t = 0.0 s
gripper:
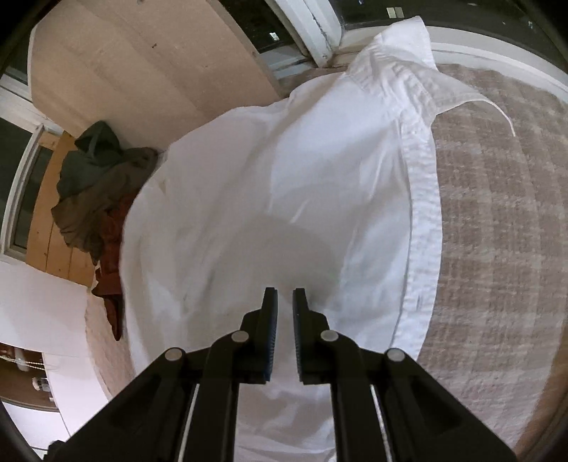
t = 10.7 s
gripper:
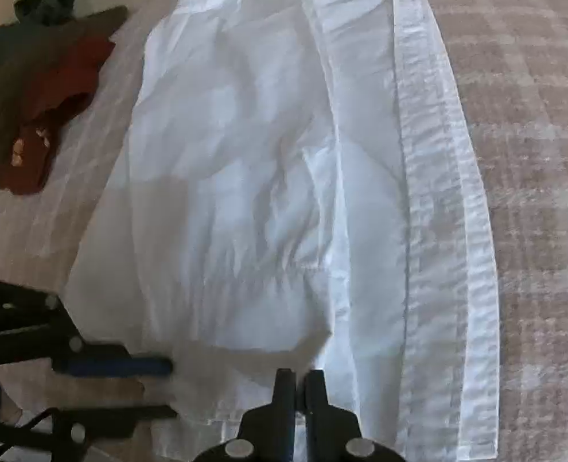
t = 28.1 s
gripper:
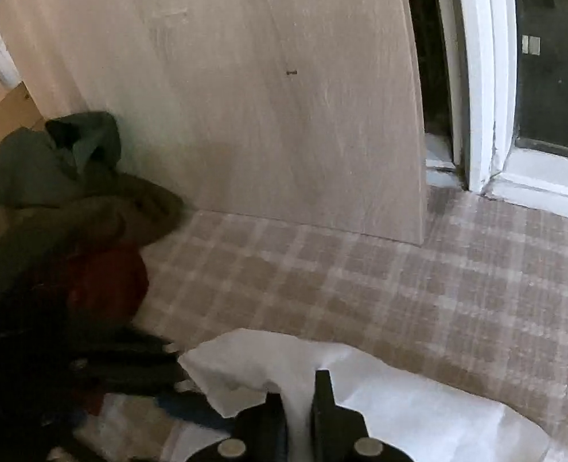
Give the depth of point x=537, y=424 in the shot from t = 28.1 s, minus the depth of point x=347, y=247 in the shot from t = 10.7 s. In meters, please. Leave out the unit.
0.027
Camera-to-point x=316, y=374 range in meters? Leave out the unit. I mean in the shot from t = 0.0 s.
0.064
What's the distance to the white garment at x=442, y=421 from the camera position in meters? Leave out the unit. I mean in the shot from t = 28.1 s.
0.196
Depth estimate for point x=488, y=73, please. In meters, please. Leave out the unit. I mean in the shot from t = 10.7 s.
0.182
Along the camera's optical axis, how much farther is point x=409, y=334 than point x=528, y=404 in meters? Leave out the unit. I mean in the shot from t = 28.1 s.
0.080
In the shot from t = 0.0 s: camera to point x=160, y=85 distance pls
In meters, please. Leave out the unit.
0.287
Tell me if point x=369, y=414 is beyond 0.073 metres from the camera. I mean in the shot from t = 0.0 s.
No.
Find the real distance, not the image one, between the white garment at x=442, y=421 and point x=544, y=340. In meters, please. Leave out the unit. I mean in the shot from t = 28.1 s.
0.133
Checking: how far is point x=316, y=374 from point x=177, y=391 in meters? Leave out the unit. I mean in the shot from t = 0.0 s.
0.047
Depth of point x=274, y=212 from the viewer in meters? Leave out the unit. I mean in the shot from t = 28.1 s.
0.430
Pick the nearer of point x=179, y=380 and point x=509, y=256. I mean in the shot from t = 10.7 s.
point x=509, y=256
